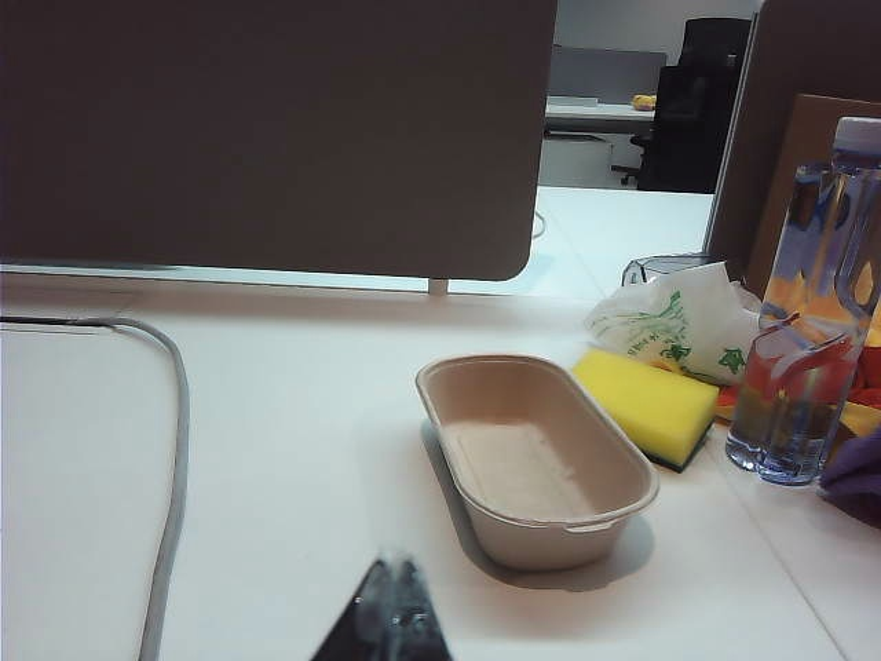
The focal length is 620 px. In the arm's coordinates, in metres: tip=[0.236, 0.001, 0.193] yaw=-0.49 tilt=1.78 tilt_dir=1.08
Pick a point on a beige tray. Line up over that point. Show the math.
Beige tray: at (530, 460)
Going straight down, the gripper lands: below the image
Gap right in the image ≈ 0.058 m
Gap up in the image ≈ 0.293 m
Image right, in the arm's axes = (cos(yaw), sin(yaw)) = (cos(-0.49), sin(-0.49)) = (0.882, -0.471)
Image up, in the arm's axes = (-sin(yaw), cos(yaw)) = (0.471, 0.882)
Move = gap right × image right + gap up × image up = 0.058 × (0.882, -0.471) + 0.293 × (0.471, 0.882) = (0.189, 0.231) m
Target = tip + move = (0.236, 0.001) + (0.189, 0.231) = (0.425, 0.232) m
Distance to move = √(0.189² + 0.231²) = 0.298 m
Lined up to begin with (within 0.02 m)? 0.298 ≥ 0.02, so no
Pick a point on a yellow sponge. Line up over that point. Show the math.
Yellow sponge: at (647, 401)
Going straight down, the gripper lands: below the image
Gap right in the image ≈ 0.141 m
Gap up in the image ≈ 0.320 m
Image right, in the arm's axes = (cos(yaw), sin(yaw)) = (cos(-0.49), sin(-0.49)) = (0.882, -0.471)
Image up, in the arm's axes = (-sin(yaw), cos(yaw)) = (0.471, 0.882)
Move = gap right × image right + gap up × image up = 0.141 × (0.882, -0.471) + 0.320 × (0.471, 0.882) = (0.275, 0.216) m
Target = tip + move = (0.236, 0.001) + (0.275, 0.216) = (0.511, 0.217) m
Distance to move = √(0.275² + 0.216²) = 0.350 m
Lined up to begin with (within 0.02 m)? 0.350 ≥ 0.02, so no
